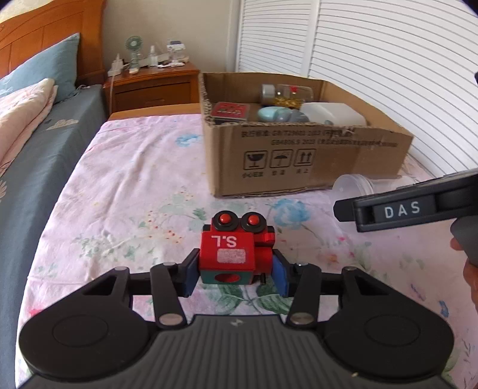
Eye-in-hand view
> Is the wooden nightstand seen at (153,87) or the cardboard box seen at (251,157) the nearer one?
Going with the cardboard box.
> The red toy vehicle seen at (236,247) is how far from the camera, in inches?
Around 5.4 inches.
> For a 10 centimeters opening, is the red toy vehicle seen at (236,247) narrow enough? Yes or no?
Yes
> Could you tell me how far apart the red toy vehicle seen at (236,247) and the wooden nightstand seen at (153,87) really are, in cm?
About 104.5 centimeters apart.
